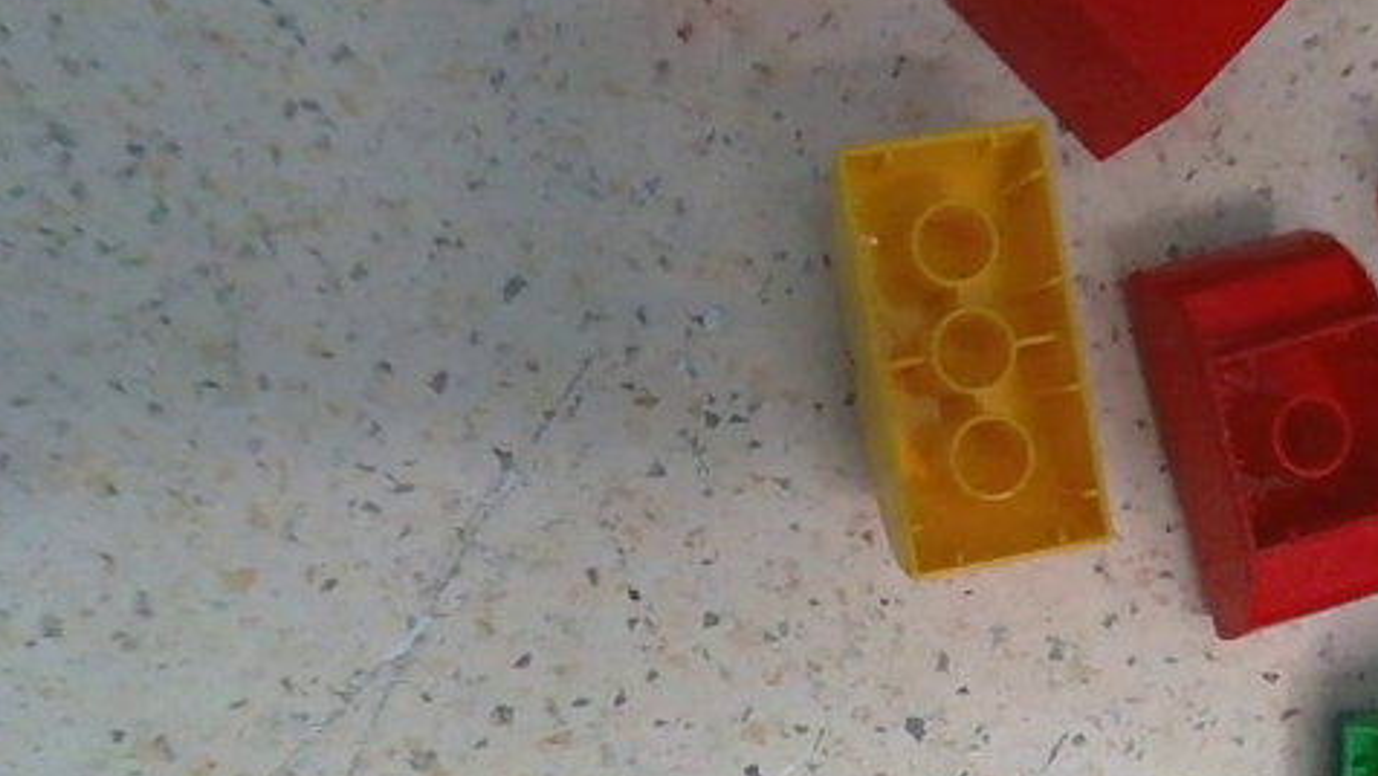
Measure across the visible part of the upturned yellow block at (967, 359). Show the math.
Real span ≈ 6.4 cm
Edges: (931, 138), (1002, 564)
Span in the image = √((1002 - 931)² + (564 - 138)²) = 432 px
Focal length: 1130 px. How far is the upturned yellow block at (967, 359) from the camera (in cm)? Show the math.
Distance = focal length · real span / span in the image = 1130 · 6.4 / 432 = 16.7 cm
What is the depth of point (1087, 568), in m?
0.19
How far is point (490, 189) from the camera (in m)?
0.18
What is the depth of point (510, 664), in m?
0.18
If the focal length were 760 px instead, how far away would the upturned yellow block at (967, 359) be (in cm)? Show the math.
Distance = focal length · real span / span in the image = 760 · 6.4 / 432 = 11.3 cm
